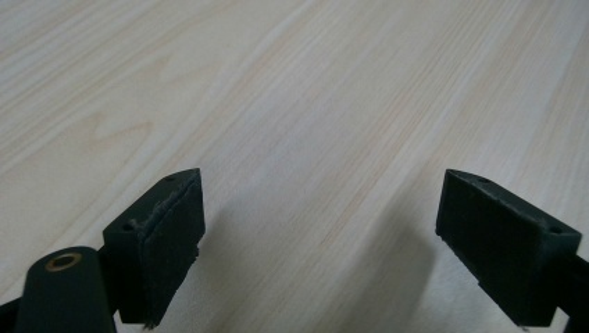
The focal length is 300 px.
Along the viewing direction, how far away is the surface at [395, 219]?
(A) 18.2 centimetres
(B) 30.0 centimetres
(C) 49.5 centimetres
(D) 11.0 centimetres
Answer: (D)
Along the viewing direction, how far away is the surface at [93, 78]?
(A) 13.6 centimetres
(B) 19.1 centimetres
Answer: (A)
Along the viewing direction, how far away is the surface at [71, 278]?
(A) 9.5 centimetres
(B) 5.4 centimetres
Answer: (B)
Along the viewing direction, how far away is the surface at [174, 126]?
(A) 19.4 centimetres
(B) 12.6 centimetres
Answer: (B)
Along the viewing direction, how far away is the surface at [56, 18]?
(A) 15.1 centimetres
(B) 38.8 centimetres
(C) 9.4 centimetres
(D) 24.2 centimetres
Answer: (A)
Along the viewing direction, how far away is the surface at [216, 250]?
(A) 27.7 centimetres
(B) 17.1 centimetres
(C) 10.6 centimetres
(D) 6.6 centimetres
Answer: (C)
